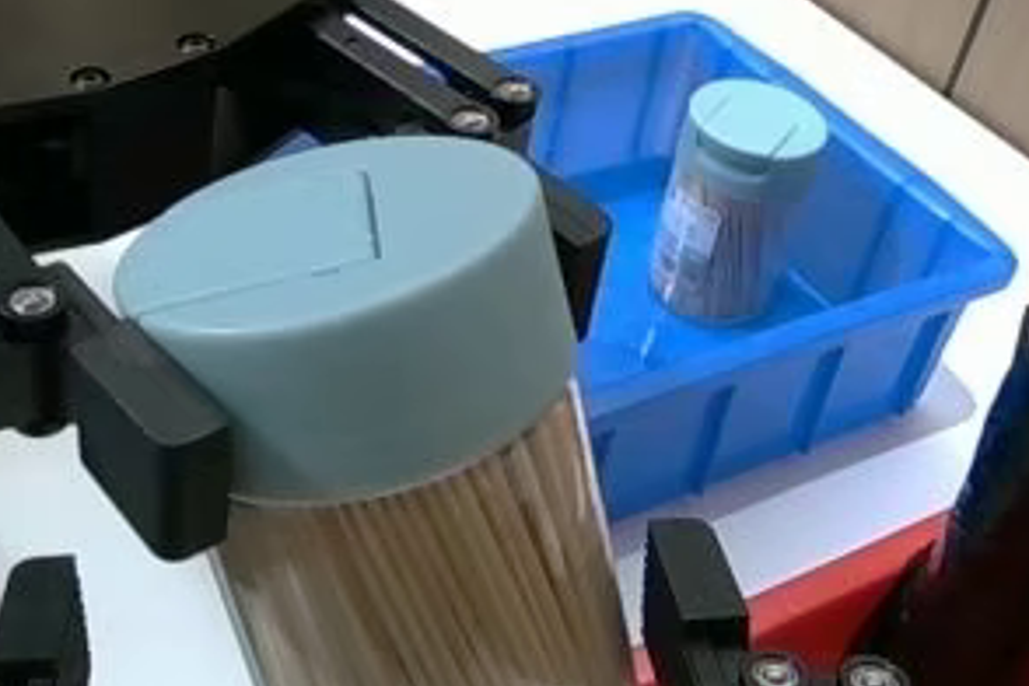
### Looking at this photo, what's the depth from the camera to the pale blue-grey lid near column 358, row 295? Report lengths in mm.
134 mm.

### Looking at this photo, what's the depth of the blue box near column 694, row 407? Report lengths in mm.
423 mm.

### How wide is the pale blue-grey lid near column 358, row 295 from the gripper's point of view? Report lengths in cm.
4.0 cm.

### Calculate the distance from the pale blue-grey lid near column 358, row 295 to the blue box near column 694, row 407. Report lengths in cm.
31.6 cm.

